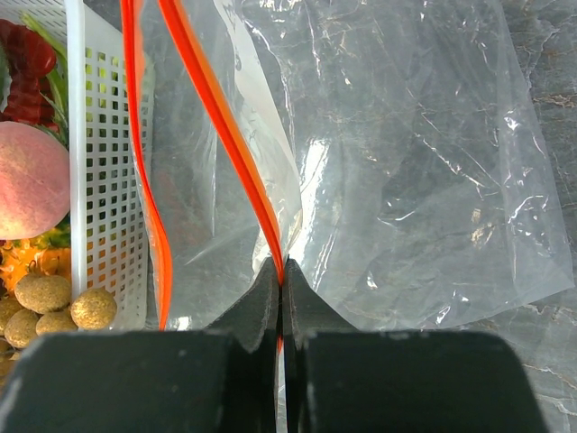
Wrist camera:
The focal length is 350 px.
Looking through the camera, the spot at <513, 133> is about 215 millimetres away.
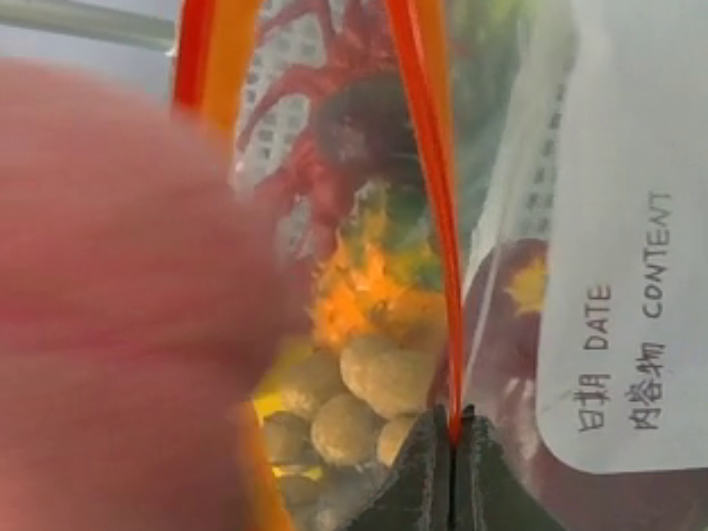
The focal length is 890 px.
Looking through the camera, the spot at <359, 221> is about 385 millimetres away.
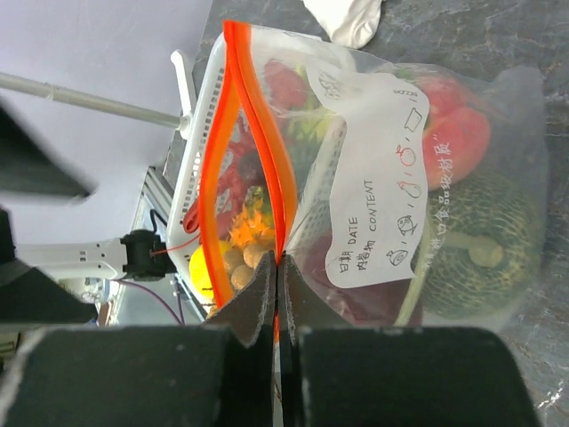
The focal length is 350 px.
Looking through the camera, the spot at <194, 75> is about 733 millimetres away.
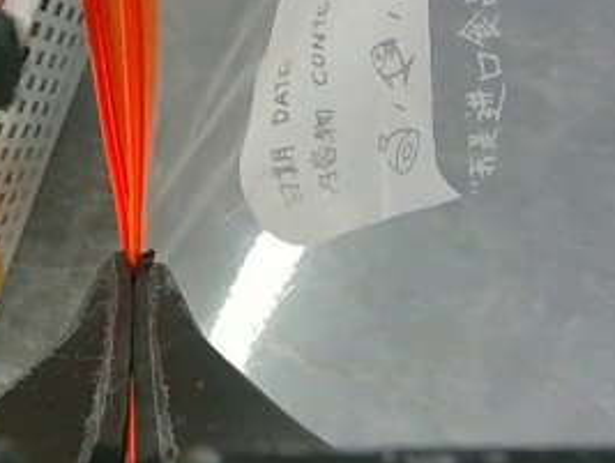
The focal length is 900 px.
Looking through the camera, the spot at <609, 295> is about 336 millimetres away.
